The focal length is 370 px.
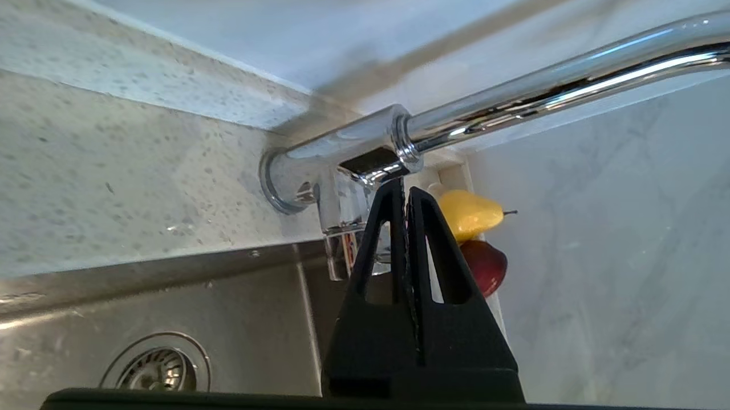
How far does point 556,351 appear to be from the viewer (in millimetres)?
518

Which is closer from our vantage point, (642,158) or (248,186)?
(248,186)

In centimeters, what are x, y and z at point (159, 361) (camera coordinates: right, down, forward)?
(-21.7, 16.0, 38.8)

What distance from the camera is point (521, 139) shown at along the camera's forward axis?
21.54 inches

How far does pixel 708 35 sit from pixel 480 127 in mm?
103

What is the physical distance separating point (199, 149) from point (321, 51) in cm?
10.3

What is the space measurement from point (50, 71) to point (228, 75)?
0.09m

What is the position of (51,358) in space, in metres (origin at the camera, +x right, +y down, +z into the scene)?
(-0.268, 0.126, 0.313)

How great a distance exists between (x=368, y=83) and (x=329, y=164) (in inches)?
2.90

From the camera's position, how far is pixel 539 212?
1.748 feet

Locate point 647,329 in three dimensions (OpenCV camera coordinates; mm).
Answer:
(356, 151, 465)

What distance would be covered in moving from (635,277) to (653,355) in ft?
0.32

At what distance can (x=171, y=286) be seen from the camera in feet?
1.38

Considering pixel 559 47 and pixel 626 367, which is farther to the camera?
pixel 626 367

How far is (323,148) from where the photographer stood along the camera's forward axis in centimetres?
26.2

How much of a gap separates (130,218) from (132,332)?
237 mm

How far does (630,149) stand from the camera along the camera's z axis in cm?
47.7

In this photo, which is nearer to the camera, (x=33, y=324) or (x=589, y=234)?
(x=33, y=324)

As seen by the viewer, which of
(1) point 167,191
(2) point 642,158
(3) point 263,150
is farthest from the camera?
(2) point 642,158

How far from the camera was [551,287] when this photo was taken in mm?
523

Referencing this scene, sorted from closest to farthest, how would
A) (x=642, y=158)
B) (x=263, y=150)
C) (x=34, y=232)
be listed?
(x=34, y=232), (x=263, y=150), (x=642, y=158)

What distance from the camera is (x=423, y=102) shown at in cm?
33.5

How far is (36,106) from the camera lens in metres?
0.17
